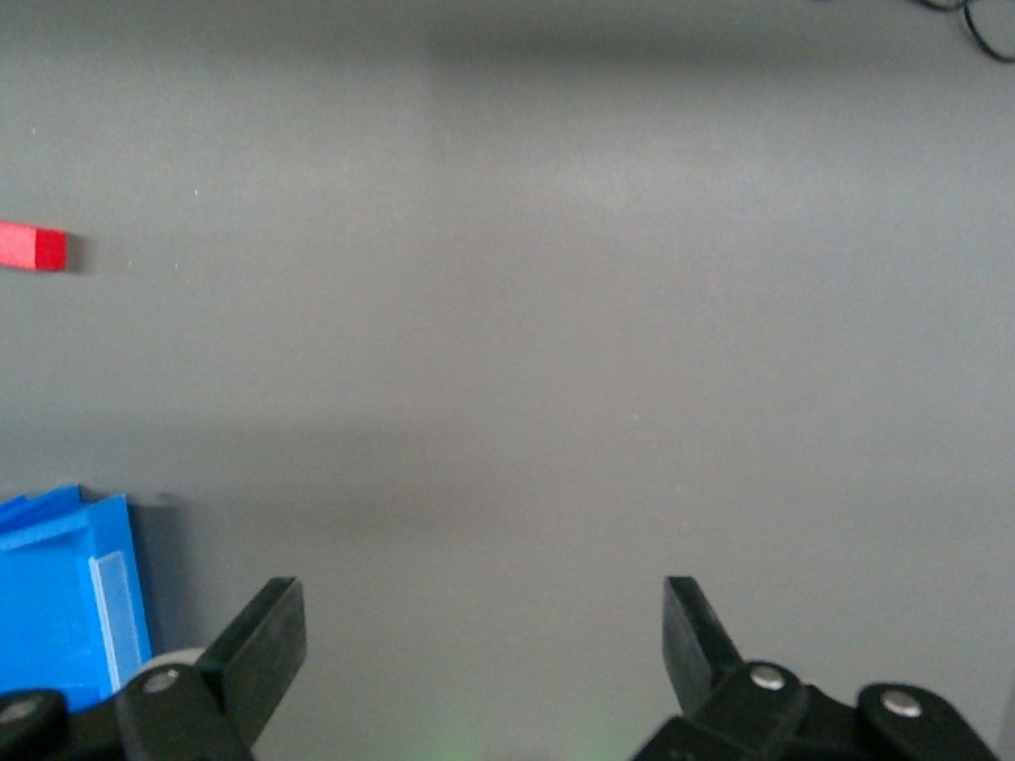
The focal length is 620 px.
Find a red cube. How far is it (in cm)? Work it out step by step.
Position in the image: (32, 248)
Edges: (30, 269), (36, 227)
Span in pixels = sqrt((36 - 30)^2 + (269 - 227)^2) = 42 px
Physical span ≈ 3.7 cm
Distance = focal length * physical span / span in pixels = 620 * 3.7 / 42 = 54.6 cm
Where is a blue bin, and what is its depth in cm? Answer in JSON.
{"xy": [64, 588], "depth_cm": 61.2}
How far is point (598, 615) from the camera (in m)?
0.635
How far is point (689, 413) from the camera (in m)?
0.591
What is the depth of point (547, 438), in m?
0.597
